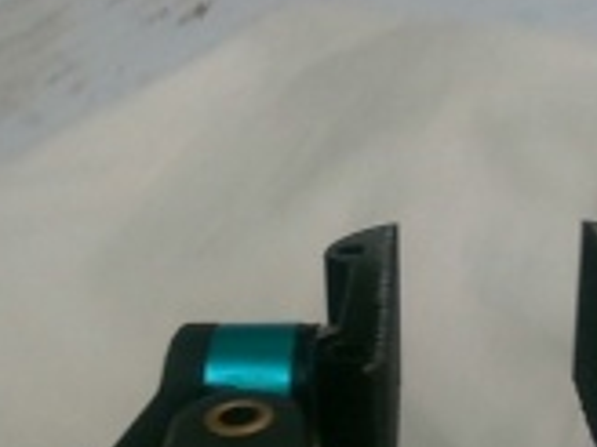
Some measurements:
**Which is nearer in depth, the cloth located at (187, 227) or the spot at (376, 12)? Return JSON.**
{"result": "cloth located at (187, 227)"}

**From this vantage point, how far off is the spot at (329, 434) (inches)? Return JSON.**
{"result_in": 3.2}

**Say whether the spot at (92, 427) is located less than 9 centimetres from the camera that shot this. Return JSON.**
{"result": false}

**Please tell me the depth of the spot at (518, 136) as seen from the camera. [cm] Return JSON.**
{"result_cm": 23.3}

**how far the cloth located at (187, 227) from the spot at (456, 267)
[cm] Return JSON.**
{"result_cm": 7.3}

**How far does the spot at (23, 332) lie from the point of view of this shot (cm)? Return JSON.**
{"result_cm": 19.9}

